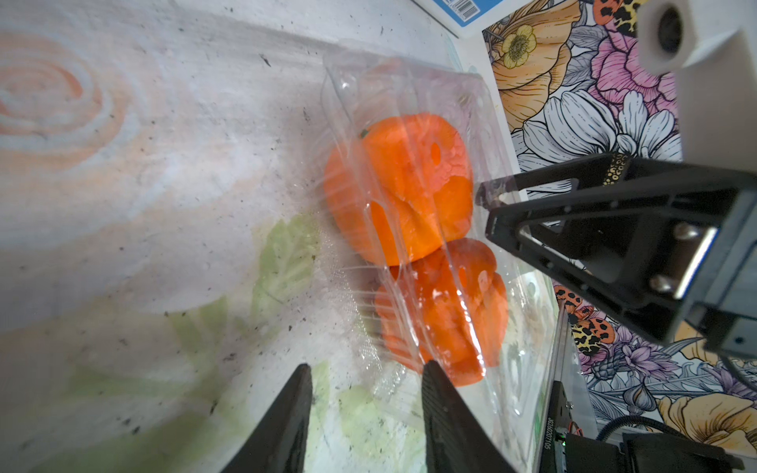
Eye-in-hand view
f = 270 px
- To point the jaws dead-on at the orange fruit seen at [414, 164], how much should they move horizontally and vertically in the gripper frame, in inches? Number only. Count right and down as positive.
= [0.8, -2.2]
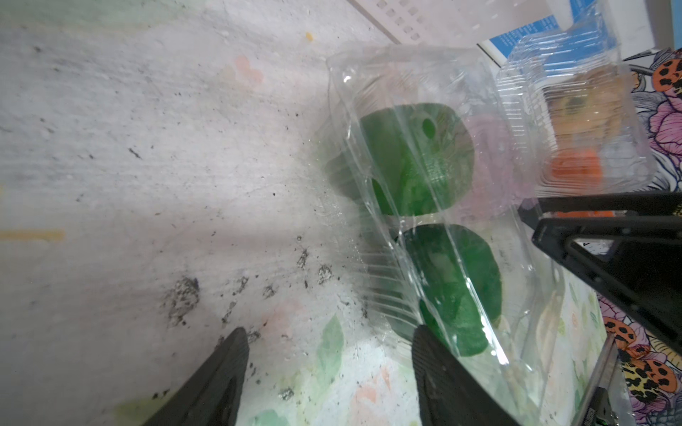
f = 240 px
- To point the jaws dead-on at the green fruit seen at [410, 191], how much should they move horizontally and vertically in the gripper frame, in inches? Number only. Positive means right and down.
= [1.6, -1.5]
